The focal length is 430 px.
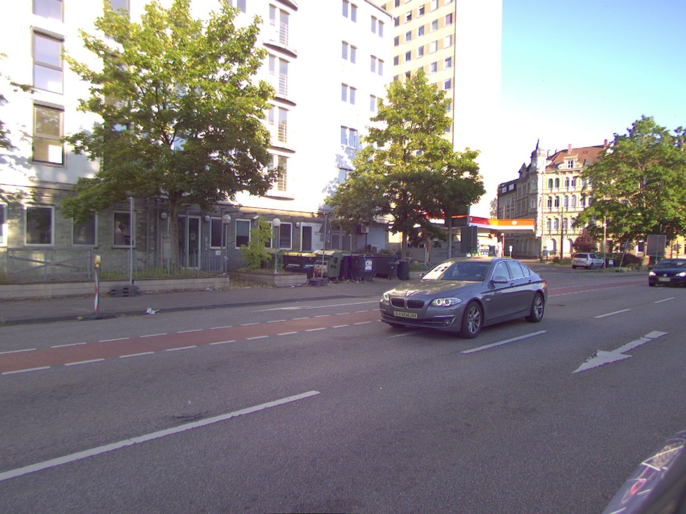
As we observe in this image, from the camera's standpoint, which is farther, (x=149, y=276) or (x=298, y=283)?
(x=298, y=283)

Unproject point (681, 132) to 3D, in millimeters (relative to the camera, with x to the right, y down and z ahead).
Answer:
(35628, -12717, 47476)

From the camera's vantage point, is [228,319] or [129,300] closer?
[228,319]

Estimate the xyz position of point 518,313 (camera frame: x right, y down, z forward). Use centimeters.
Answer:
(365, 114, 920)

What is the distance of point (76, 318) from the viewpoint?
9.64 m

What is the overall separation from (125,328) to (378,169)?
1679 centimetres

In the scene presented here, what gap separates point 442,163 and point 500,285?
1537 centimetres

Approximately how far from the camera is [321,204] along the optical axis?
27.3 m

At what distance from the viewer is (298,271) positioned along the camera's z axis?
18517 millimetres

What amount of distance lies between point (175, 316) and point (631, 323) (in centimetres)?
1031

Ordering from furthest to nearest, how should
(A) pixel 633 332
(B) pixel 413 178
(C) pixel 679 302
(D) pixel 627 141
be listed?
(D) pixel 627 141 > (B) pixel 413 178 > (C) pixel 679 302 > (A) pixel 633 332

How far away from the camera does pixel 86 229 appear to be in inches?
689

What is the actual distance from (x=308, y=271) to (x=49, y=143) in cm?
1330

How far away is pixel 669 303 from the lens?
13.9m

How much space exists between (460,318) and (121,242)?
64.4 feet

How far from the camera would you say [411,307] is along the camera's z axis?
7968 mm

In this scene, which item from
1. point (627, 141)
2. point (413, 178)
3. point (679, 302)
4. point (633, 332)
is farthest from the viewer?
point (627, 141)

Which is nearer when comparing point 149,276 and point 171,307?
point 171,307

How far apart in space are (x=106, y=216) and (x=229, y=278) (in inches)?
266

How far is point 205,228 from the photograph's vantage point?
70.1 feet

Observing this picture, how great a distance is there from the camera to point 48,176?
1630 cm

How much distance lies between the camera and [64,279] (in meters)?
12.1

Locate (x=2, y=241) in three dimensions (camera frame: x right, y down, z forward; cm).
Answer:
(-1291, -55, 1529)
